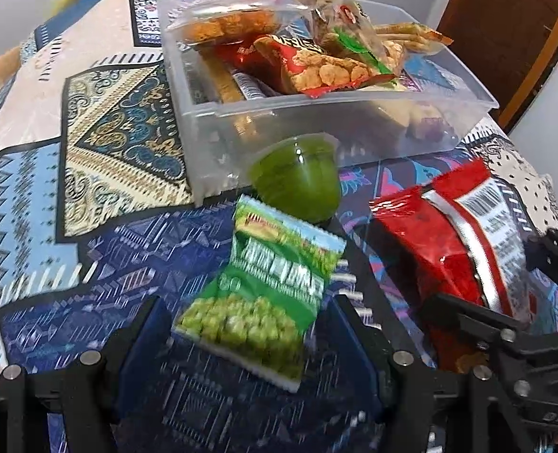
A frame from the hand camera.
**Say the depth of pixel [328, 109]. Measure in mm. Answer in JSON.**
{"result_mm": 134}

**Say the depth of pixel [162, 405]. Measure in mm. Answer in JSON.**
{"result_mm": 104}

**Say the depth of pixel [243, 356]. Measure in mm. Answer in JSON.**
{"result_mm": 112}

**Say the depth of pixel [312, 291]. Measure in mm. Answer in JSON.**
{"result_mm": 130}

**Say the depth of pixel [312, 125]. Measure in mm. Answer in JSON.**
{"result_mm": 141}

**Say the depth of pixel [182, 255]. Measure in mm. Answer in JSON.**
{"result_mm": 149}

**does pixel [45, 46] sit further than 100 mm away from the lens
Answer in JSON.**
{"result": true}

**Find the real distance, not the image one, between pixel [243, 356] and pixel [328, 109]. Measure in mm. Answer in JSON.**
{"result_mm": 120}

